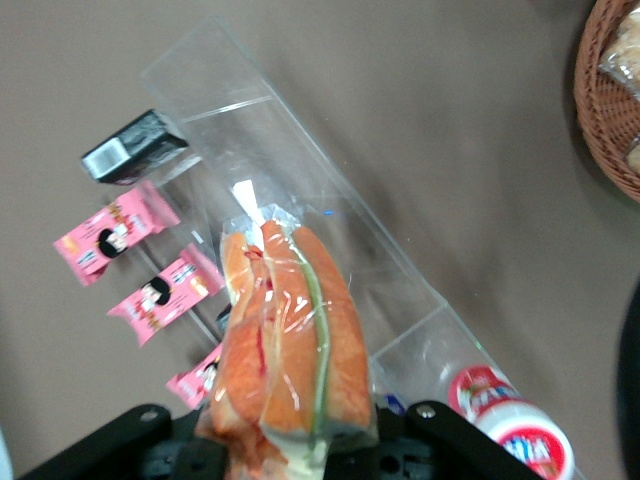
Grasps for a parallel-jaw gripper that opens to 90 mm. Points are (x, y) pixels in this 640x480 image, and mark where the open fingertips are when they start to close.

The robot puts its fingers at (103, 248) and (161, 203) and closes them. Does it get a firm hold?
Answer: No

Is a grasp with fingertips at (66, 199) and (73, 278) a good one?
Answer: No

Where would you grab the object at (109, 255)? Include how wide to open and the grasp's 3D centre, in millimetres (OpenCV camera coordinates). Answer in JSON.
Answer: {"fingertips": [[88, 213], [158, 252]], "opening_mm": 90, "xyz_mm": [-224, -9, 426]}

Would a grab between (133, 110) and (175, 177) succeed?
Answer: Yes

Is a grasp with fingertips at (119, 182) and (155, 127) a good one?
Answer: No

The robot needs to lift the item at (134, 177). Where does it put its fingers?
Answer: [[117, 127], [157, 182]]

